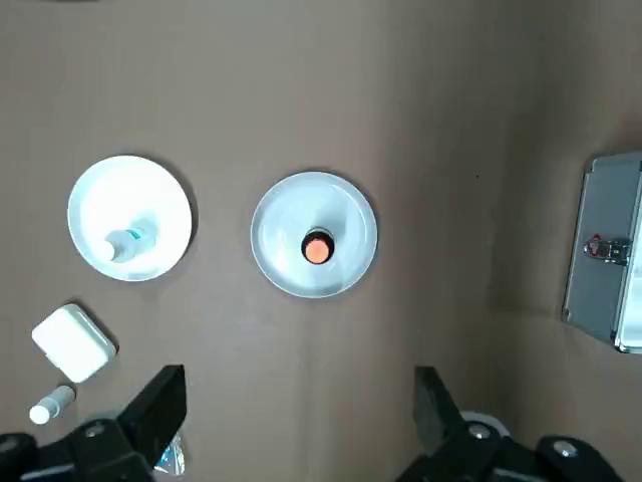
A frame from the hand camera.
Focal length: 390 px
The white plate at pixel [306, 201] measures 184 mm across.
